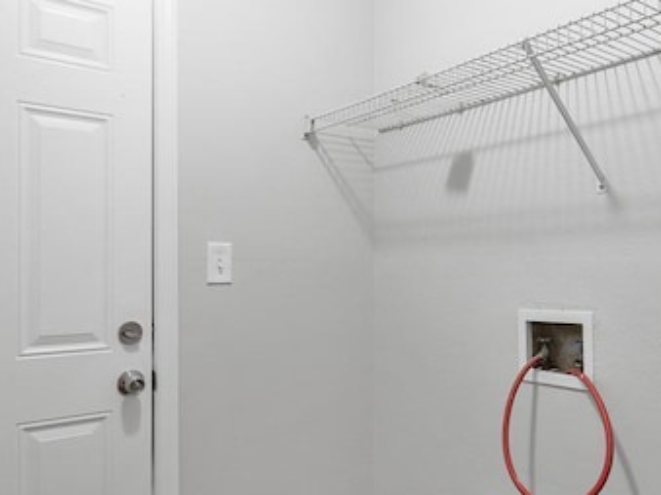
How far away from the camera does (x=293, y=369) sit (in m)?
1.92

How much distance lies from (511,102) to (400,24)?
57 centimetres

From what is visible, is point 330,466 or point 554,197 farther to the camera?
point 330,466

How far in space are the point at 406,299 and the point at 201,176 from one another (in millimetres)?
763

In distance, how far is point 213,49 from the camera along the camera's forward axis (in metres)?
1.78

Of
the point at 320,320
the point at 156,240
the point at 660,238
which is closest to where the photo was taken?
the point at 660,238

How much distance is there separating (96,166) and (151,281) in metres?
0.33

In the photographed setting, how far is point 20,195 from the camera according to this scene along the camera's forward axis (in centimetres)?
148

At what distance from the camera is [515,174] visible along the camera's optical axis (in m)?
1.64

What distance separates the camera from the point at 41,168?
1510 millimetres

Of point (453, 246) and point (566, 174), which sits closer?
point (566, 174)

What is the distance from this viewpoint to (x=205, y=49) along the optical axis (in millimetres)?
1769

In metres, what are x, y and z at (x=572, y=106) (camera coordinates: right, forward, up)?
(0.61, 1.50, 0.36)

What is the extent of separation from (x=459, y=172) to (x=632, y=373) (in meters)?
0.76

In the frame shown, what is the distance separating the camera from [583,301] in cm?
146

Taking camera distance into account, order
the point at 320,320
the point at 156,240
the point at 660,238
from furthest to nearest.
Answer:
1. the point at 320,320
2. the point at 156,240
3. the point at 660,238

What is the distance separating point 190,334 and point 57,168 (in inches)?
22.0

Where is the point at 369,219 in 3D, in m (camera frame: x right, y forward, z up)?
(0.14, 2.12, 0.10)

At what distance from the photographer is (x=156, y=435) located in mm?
1652

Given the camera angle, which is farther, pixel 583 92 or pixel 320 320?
pixel 320 320

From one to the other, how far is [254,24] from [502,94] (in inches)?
30.7

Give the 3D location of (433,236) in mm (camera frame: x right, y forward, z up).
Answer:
(331, 1895, 33)

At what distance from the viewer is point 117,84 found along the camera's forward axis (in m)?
1.61
